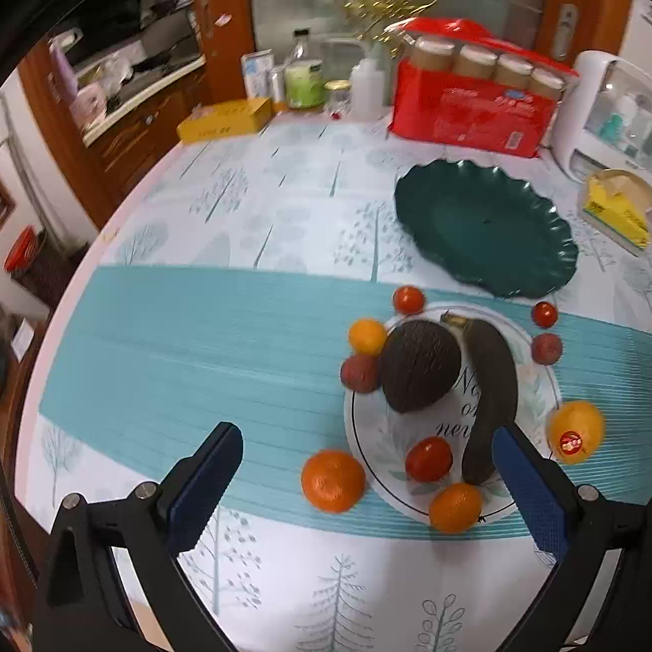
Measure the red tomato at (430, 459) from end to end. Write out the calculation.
True size: about 3.6 cm
Opposite edges: (406, 473), (450, 448)
Apparent size = sqrt((450 - 406)^2 + (473 - 448)^2) = 51 px
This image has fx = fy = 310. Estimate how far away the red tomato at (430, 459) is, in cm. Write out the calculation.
Depth = focal length * true size / apparent size = 310 * 3.6 / 51 = 21.9 cm
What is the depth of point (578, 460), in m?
0.194
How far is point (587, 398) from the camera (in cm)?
25.0
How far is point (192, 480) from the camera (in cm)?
7.2
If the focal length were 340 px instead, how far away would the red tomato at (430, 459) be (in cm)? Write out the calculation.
Depth = focal length * true size / apparent size = 340 * 3.6 / 51 = 24.0 cm
